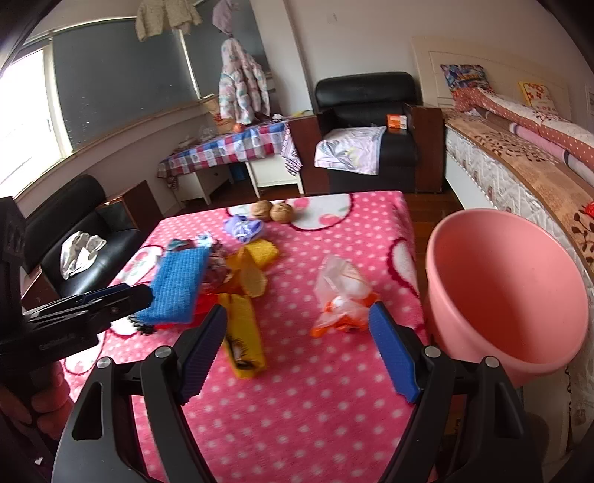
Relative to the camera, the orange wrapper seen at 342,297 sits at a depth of 18 centimetres.
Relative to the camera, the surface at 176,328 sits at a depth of 24 centimetres.
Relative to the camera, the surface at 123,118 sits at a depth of 126 centimetres.
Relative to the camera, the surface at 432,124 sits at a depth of 96 centimetres.
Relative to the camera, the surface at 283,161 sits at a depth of 148 centimetres.
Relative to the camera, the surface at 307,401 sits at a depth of 15 centimetres.
